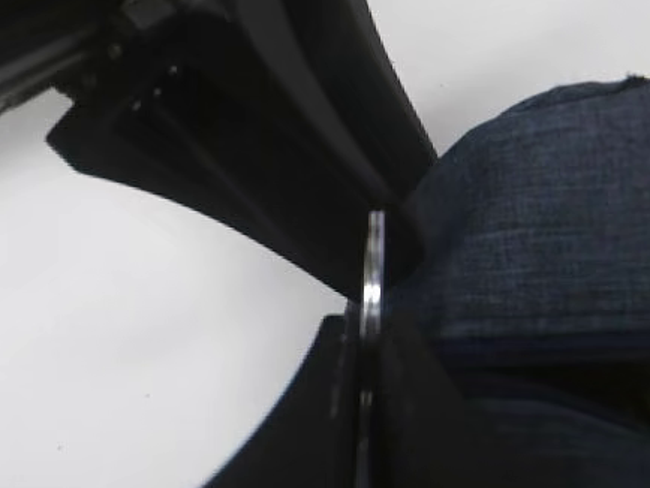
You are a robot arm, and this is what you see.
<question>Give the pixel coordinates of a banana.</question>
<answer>not in the image</answer>
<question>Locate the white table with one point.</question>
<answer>x=116, y=374</answer>
